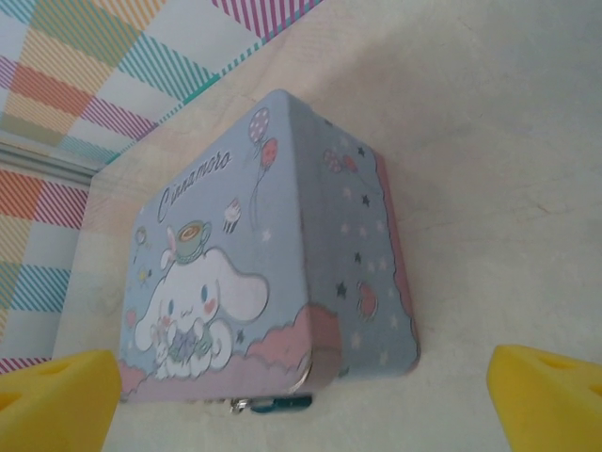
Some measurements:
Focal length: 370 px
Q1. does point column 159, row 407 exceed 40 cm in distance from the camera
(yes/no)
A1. No.

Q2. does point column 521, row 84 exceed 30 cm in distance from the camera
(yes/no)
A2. No.

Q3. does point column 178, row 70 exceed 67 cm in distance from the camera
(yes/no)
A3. No.

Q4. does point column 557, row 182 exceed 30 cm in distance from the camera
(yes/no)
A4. No.

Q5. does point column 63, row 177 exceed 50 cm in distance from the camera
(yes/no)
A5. Yes.

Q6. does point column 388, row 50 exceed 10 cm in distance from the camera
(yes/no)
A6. Yes.

